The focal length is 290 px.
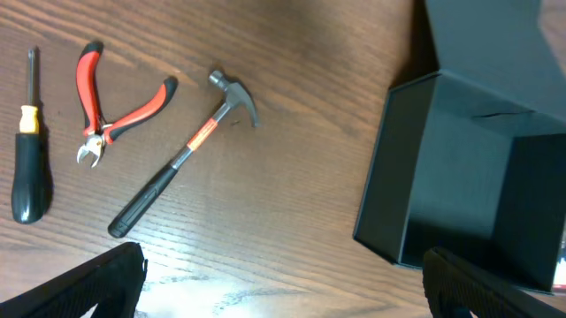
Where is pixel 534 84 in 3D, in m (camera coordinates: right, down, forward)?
(0.276, -0.083, 0.314)

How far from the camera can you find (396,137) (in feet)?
0.974

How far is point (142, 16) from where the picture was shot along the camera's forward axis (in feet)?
0.892

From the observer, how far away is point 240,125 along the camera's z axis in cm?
29.7

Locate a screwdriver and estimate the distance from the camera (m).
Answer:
(26, 168), 0.236 m

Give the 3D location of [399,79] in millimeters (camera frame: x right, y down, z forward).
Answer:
(137, -96, 342)

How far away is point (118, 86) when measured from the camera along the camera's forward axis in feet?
0.876

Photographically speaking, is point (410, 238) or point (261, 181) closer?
point (261, 181)

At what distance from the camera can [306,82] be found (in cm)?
31.3

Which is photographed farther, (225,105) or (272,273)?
(272,273)

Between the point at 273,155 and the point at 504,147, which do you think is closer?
the point at 273,155

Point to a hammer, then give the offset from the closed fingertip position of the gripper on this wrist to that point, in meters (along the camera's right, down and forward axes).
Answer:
(181,159), offset (-0.098, -0.034, 0.181)

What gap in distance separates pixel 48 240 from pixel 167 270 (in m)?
0.107

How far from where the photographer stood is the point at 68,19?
0.257m

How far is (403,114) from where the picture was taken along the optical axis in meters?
0.297

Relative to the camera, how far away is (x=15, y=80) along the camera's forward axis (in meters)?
0.247

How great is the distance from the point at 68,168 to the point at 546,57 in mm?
556

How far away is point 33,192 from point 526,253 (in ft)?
1.654

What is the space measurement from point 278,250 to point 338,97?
0.181 m
